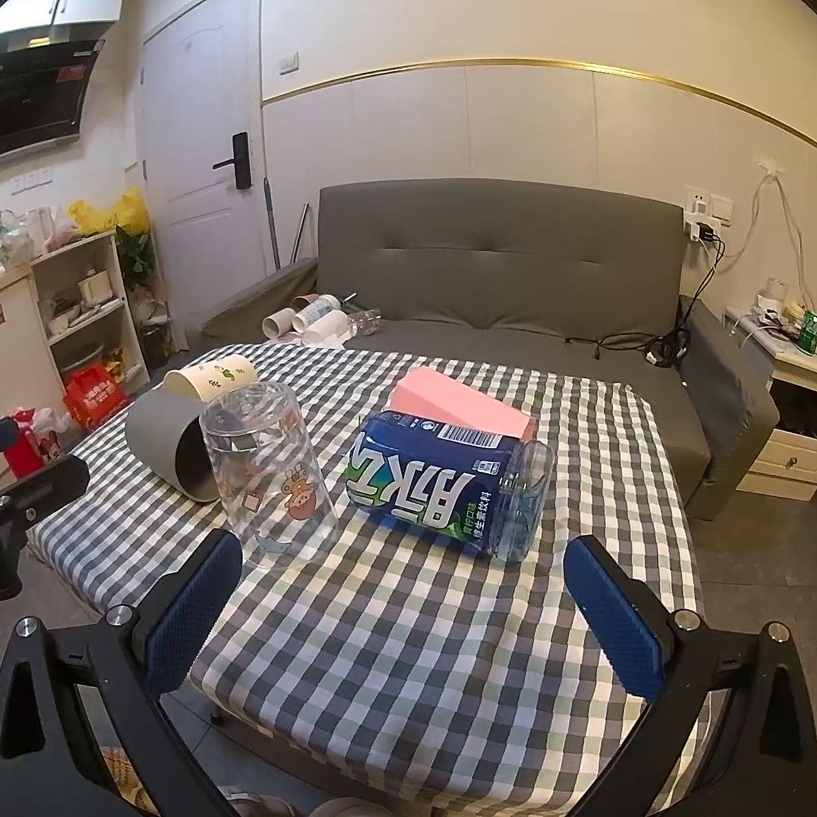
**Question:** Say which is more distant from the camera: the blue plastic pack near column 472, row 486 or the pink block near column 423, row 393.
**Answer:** pink block

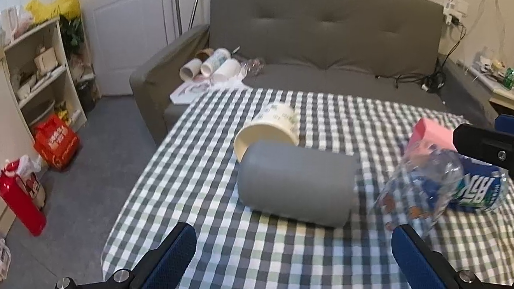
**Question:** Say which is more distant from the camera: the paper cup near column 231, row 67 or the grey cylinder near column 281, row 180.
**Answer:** paper cup

